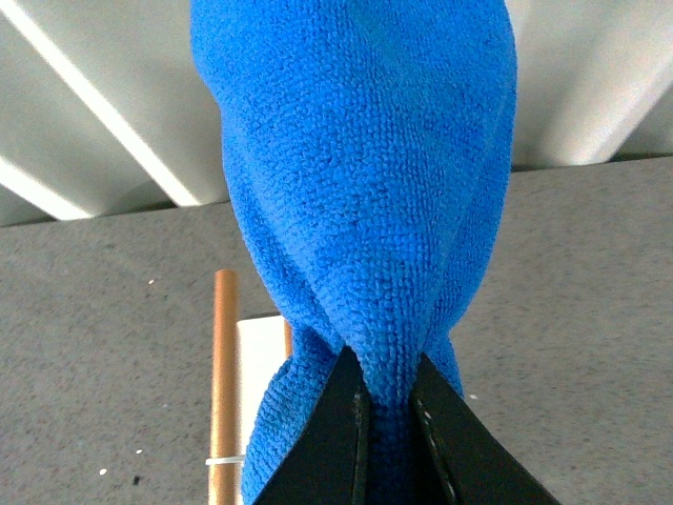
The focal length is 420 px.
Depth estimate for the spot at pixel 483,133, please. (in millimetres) approximately 122 mm
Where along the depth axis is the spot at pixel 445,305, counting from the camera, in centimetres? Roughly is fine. approximately 10 cm
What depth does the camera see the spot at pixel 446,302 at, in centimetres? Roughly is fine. approximately 10 cm
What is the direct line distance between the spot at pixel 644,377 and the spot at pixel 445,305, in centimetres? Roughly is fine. approximately 36 cm
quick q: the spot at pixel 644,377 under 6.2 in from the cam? nope
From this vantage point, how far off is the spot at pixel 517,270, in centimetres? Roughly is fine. approximately 41 cm
